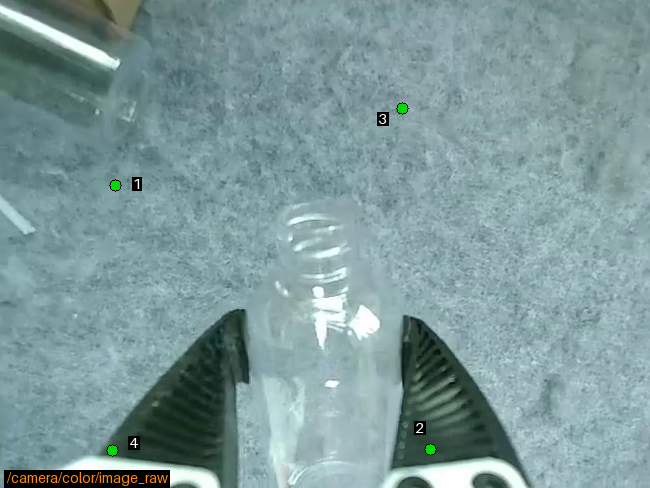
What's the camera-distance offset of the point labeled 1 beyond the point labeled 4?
10.3 centimetres.
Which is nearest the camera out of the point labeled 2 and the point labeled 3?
The point labeled 2.
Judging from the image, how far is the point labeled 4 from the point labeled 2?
5.5 centimetres.
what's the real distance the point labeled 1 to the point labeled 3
12.3 centimetres.
